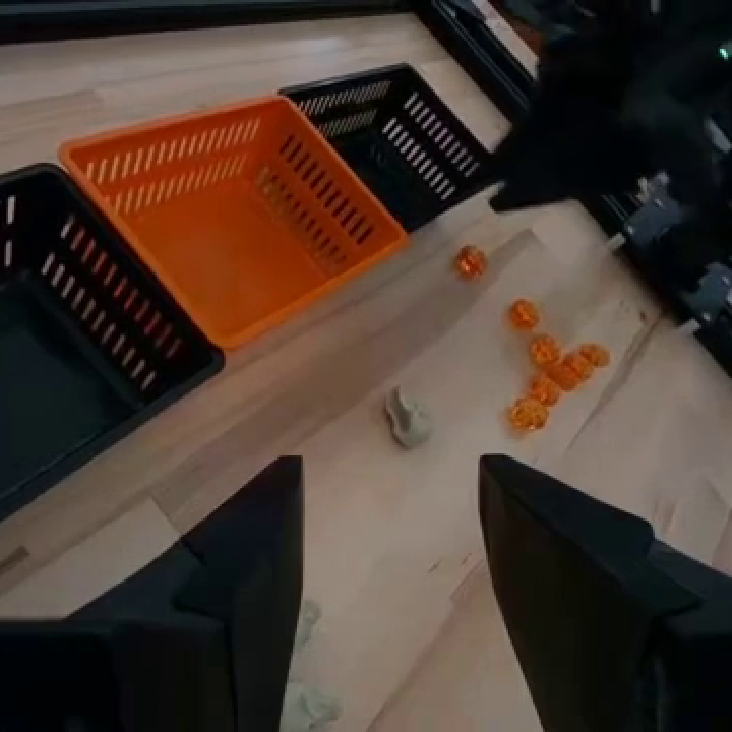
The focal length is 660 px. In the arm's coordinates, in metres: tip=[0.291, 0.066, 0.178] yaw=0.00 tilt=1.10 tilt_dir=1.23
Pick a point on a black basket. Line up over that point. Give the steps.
Black basket: at (411, 151)
Where the gripper would land: (92, 689)
Offset right in the image ≈ 0.145 m
Offset up in the image ≈ 0.389 m
Image right, in the arm's axes = (cos(yaw), sin(yaw)) = (cos(0.00), sin(0.00)) = (1.000, 0.000)
Image up, in the arm's axes = (-sin(yaw), cos(yaw)) = (0.000, 1.000)
Move = offset right × image right + offset up × image up = 0.145 × (1.000, 0.000) + 0.389 × (0.000, 1.000) = (0.145, 0.389) m
Target = tip + move = (0.291, 0.066) + (0.145, 0.389) = (0.436, 0.455) m
Distance to move = √(0.145² + 0.389²) = 0.415 m
Already lined up (within 0.02 m)? 0.415 ≥ 0.02, so no
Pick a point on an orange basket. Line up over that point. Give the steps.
Orange basket: at (245, 212)
Where the gripper would land: (92, 689)
Offset right in the image ≈ 0.027 m
Offset up in the image ≈ 0.262 m
Image right, in the arm's axes = (cos(yaw), sin(yaw)) = (cos(0.00), sin(0.00)) = (1.000, 0.000)
Image up, in the arm's axes = (-sin(yaw), cos(yaw)) = (0.000, 1.000)
Move = offset right × image right + offset up × image up = 0.027 × (1.000, 0.000) + 0.262 × (0.000, 1.000) = (0.027, 0.262) m
Target = tip + move = (0.291, 0.066) + (0.027, 0.262) = (0.318, 0.328) m
Distance to move = √(0.027² + 0.262²) = 0.263 m
Already lined up (within 0.02 m)? 0.263 ≥ 0.02, so no
